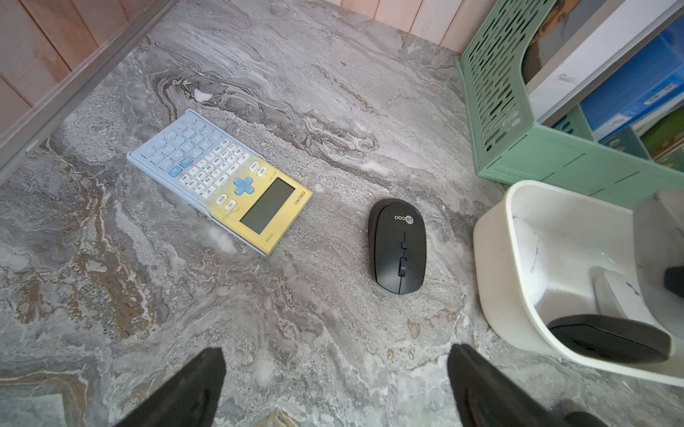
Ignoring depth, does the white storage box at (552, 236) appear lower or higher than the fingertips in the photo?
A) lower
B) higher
B
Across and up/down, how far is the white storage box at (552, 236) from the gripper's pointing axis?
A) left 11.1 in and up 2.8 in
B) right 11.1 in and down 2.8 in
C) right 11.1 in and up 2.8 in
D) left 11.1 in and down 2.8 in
B
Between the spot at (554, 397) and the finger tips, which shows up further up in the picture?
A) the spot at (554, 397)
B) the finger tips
B
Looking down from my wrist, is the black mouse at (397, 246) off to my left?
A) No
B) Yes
A
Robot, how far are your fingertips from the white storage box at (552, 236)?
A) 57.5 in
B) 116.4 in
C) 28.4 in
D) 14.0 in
D
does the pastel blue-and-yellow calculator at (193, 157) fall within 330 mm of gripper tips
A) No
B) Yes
B
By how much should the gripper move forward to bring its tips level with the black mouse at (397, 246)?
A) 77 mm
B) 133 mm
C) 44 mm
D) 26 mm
B
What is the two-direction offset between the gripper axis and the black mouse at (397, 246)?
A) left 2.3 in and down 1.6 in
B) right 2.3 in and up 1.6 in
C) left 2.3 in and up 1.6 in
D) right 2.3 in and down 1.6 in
D
